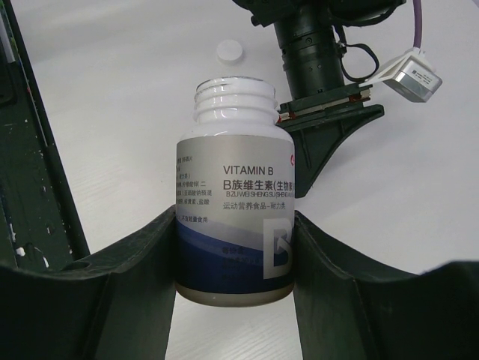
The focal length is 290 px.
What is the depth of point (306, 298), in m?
0.10
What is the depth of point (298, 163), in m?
0.30
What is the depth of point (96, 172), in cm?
38.1
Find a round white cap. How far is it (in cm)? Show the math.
Location: (228, 50)
Opposite edges: (217, 52), (242, 52)
Span in pixels = 242 − 217 = 25 px
Actual span ≈ 3.8 cm
Depth = focal length × actual span ÷ span in pixels = 290 × 3.8 ÷ 25 = 44.1 cm
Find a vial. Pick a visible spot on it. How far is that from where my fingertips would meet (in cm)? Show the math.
Where the fingertips would meet: at (235, 215), depth ≈ 14.9 cm
Vial: at (235, 157), depth ≈ 10.4 cm
Forward = object depth − fingertip depth = 10.4 − 14.9 = -4.5 cm
Right of the fingertips ≈ 0.1 cm
Down from the fingertips ≈ -2.6 cm
Total distance = √(forward² + right² + down²) = √((-4.5)² + 0.1² + (-2.6)²) = 5.2 cm
